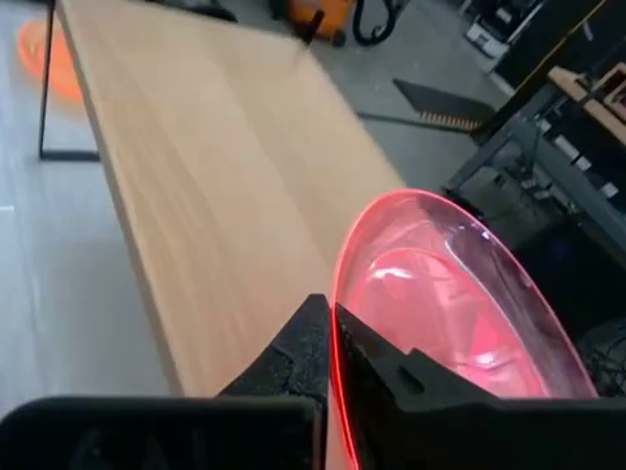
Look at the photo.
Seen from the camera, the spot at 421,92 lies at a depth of 305 centimeters.
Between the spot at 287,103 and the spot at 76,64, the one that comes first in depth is the spot at 76,64.
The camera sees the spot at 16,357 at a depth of 24 centimeters.
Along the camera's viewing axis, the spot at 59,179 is 32 centimeters out.
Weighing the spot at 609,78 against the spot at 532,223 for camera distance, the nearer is the spot at 609,78.
